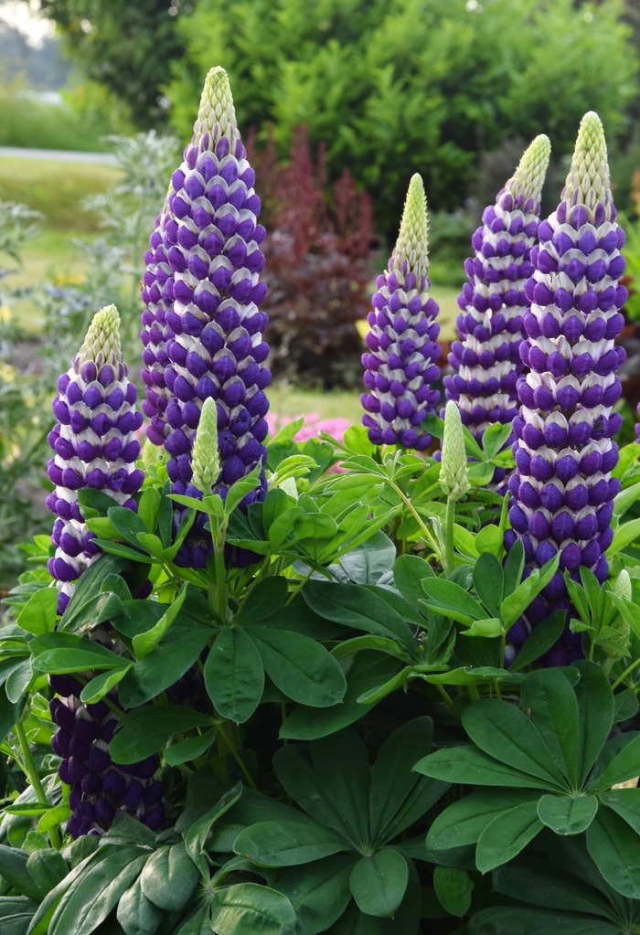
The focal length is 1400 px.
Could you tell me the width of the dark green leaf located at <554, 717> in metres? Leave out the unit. 0.028
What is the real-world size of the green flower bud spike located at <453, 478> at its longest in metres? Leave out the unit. 0.106
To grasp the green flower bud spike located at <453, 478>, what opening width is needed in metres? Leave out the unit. 0.017
